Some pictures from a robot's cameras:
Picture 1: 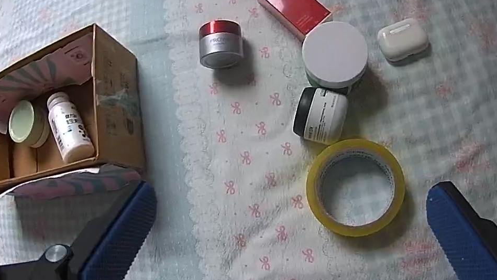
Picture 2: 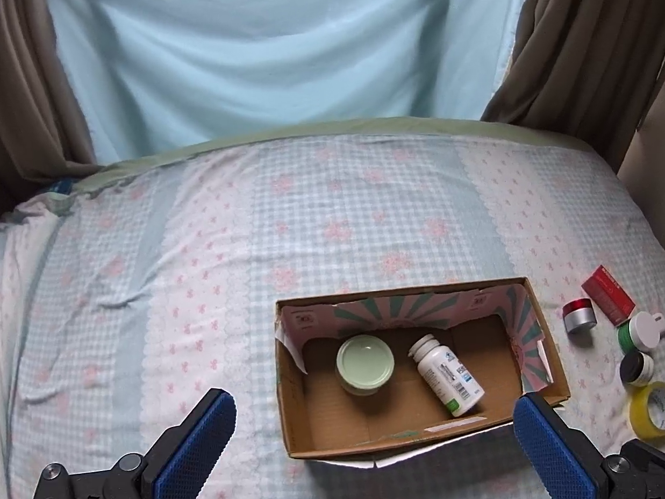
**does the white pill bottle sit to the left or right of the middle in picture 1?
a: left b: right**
a

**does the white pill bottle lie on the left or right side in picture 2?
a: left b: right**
b

